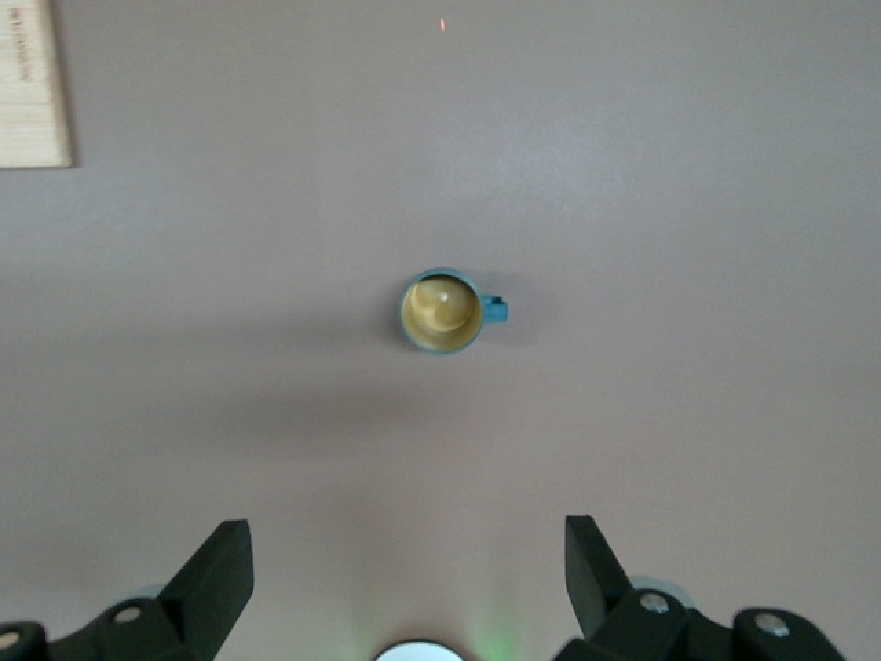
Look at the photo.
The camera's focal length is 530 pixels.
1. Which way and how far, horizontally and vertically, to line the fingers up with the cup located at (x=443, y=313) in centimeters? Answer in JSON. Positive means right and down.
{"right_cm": 1.5, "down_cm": -3.0}
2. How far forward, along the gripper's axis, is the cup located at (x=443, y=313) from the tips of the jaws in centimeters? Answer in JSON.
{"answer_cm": 44.7}
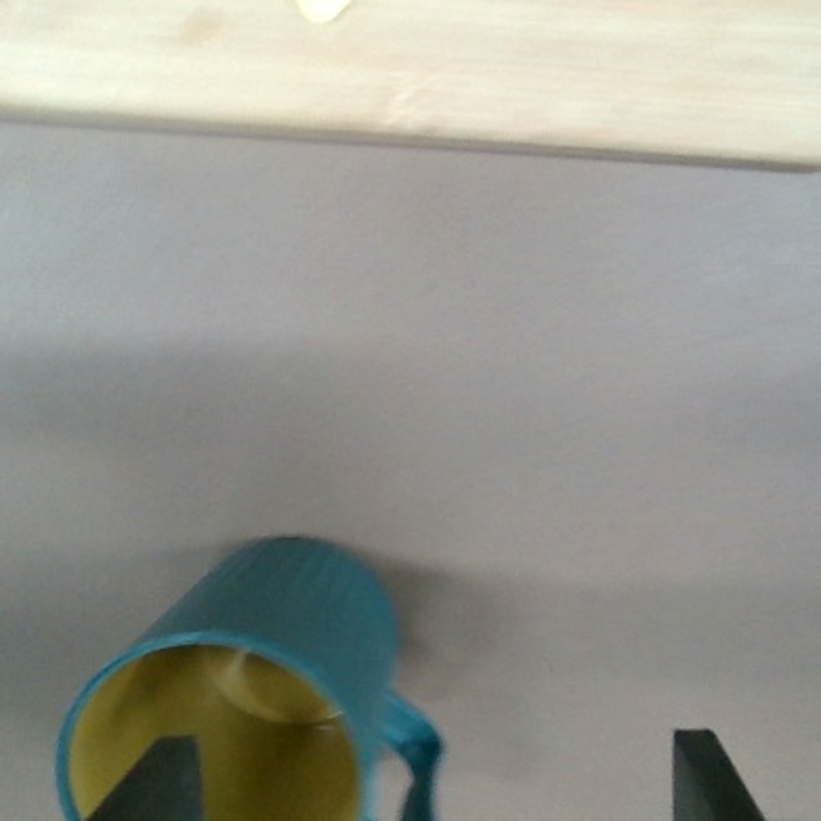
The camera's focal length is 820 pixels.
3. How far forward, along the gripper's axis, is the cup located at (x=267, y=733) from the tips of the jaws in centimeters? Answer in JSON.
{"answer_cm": 11.9}
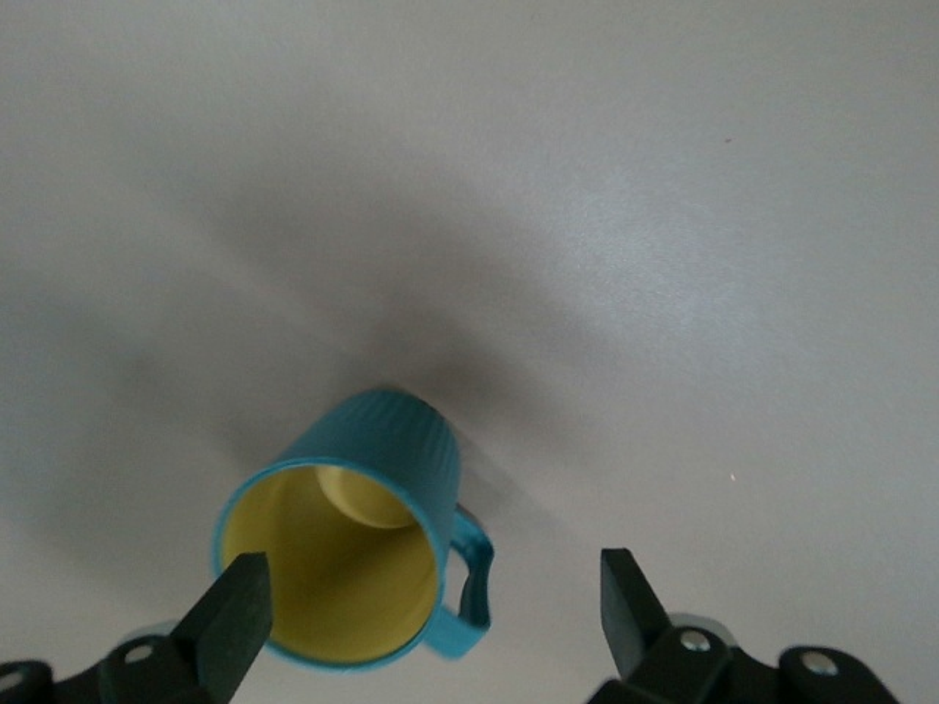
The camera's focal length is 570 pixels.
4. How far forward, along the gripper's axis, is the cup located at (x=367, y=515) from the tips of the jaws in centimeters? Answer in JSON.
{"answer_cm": 11.6}
